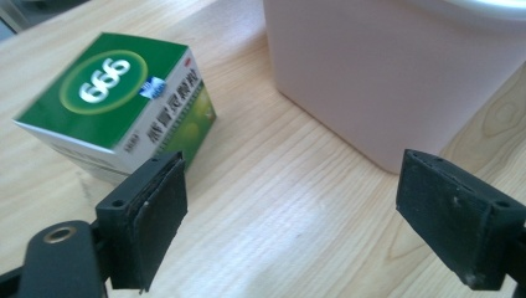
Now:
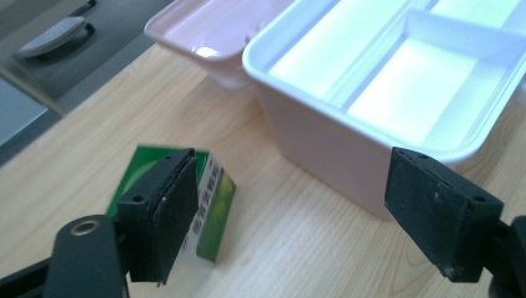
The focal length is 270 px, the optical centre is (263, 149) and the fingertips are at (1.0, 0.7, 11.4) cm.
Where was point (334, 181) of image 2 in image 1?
[335, 125]
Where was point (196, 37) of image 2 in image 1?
out of view
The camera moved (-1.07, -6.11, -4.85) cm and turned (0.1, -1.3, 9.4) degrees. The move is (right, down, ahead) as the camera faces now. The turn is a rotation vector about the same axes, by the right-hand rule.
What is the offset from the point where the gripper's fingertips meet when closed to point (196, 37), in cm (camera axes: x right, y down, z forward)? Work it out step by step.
Match in image 1: out of view, so can't triangulate
Estimated depth ≈ 29.5 cm
Right of the camera = (x - centre x) · depth / focal length = (196 - 263) · 29.5 / 270 = -7.3 cm
Down from the camera = (y - centre y) · depth / focal length = (37 - 149) · 29.5 / 270 = -12.2 cm
From the fingertips = (right, down, depth) - fingertips = (-7.3, -12.2, 29.5) - (1.0, 0.7, 11.4) = (-8.3, -12.9, 18.1) cm
Between the fingers? no
